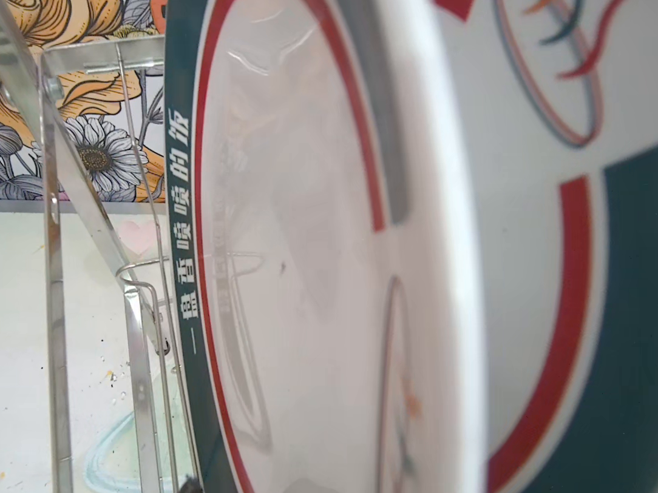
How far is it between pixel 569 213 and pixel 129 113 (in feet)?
1.464

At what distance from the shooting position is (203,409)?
0.531 ft

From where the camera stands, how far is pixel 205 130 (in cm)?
14.7

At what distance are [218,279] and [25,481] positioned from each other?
0.367 m

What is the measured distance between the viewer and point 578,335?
0.076m

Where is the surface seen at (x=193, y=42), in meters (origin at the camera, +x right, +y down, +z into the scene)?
(-0.048, -0.066, 0.141)

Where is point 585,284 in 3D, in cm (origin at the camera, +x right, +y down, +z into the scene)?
(4.2, 0.6, 7.5)

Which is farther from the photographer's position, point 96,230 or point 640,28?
point 96,230

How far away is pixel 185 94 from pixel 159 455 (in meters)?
0.223

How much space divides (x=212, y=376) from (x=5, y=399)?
36.8 centimetres

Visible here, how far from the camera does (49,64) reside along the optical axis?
16.6 cm

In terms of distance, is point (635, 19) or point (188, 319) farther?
point (188, 319)

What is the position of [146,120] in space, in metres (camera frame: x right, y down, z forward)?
(-0.202, -0.129, 0.435)

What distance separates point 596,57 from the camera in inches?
2.71

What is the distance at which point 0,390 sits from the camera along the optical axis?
0.375 m

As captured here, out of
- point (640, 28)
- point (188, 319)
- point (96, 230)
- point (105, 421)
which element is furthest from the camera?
point (105, 421)

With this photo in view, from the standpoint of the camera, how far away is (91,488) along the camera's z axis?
354mm

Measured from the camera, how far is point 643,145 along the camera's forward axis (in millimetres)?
64

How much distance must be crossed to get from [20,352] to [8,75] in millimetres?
364

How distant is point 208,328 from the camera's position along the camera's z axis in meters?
0.161

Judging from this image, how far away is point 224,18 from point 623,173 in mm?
107

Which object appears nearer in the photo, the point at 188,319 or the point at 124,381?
the point at 188,319

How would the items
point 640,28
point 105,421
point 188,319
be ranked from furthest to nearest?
point 105,421 > point 188,319 > point 640,28
